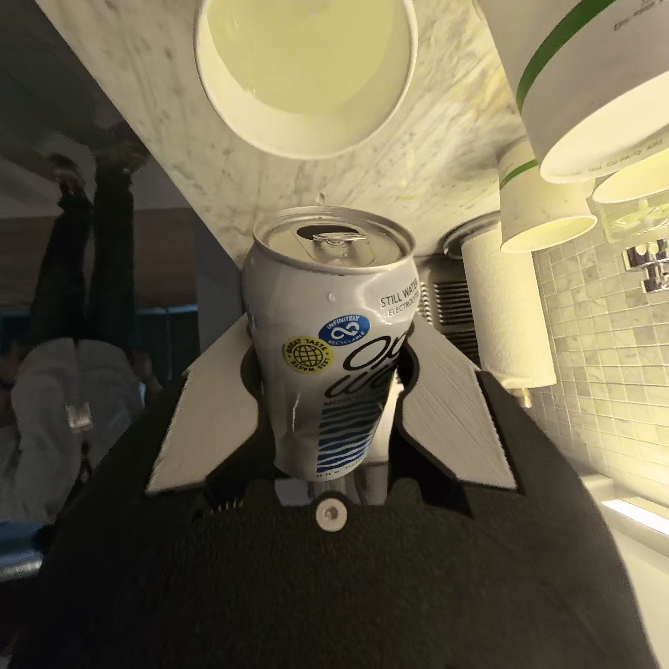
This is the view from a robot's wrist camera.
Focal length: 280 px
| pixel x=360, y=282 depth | 0.08 metres |
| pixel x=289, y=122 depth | 0.16 metres |
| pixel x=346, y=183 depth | 0.36 metres |
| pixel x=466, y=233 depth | 0.52 metres |
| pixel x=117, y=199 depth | 1.30 metres |
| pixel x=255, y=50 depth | 0.14 metres |
